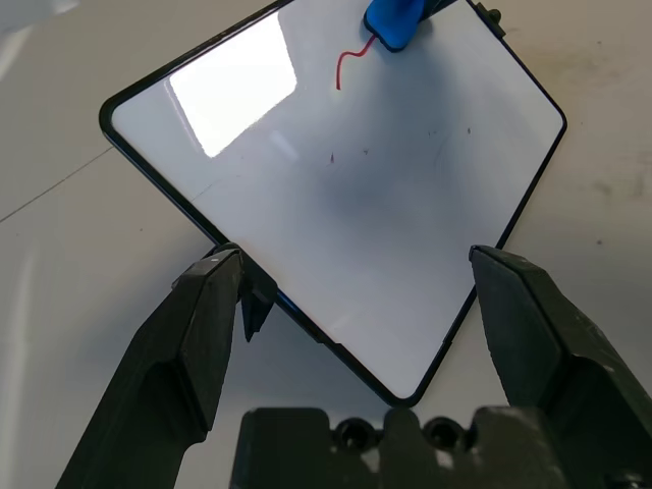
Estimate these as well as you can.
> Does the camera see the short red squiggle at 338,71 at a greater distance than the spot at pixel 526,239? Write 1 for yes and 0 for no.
0
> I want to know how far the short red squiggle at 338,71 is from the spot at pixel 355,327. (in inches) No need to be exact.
3 inches.
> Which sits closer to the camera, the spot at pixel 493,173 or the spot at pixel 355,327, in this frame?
The spot at pixel 355,327.
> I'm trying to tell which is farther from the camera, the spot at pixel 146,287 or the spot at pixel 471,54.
The spot at pixel 146,287.
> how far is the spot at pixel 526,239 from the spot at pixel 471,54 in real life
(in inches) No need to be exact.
3 inches.
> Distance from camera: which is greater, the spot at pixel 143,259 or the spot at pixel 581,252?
The spot at pixel 143,259.
